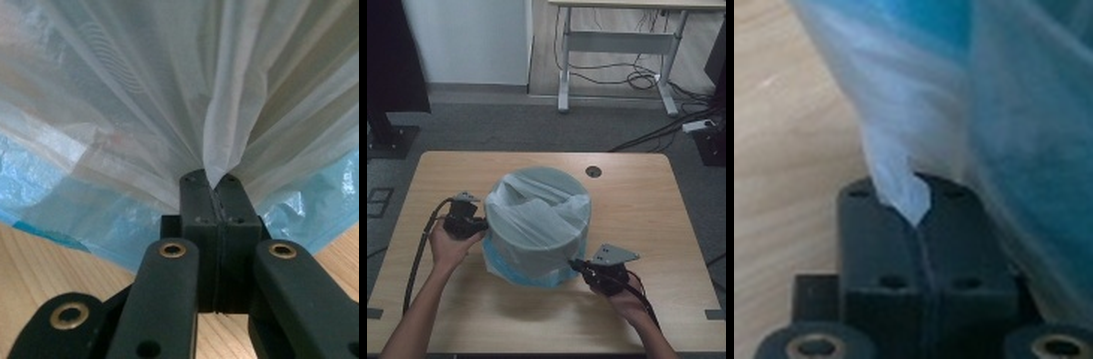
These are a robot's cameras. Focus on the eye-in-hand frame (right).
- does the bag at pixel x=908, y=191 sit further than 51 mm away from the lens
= Yes
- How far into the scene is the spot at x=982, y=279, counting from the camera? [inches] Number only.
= 3.5
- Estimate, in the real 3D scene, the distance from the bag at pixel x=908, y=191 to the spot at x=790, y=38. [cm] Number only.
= 12.6
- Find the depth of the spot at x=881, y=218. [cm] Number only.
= 10.6
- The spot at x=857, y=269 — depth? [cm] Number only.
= 9.0
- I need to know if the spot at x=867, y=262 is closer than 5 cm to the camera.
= No
